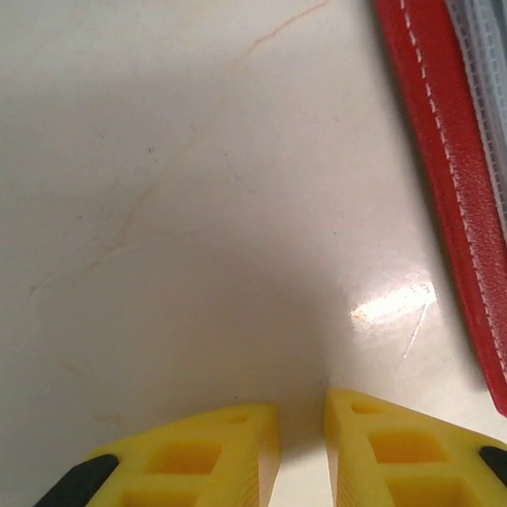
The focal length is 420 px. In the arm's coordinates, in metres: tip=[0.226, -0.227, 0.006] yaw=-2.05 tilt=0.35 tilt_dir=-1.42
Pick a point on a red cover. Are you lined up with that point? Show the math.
Red cover: at (424, 48)
Spot straight below the gripper: (298, 407)
Gap right in the image ≈ 0.019 m
Gap up in the image ≈ 0.072 m
Image right, in the arm's axes = (cos(yaw), sin(yaw)) = (cos(-2.05), sin(-2.05)) = (-0.461, -0.887)
Image up, in the arm's axes = (-sin(yaw), cos(yaw)) = (0.887, -0.461)
Move = gap right * image right + gap up * image up = 0.019 * (-0.461, -0.887) + 0.072 * (0.887, -0.461) = (0.055, -0.050) m
Goal = tip + move = (0.226, -0.227) + (0.055, -0.050) = (0.281, -0.277) m
Distance to move = sqrt(0.055^2 + (-0.050)^2) = 0.074 m
Lined up (within 0.02 m)? 0.074 >= 0.02, so no
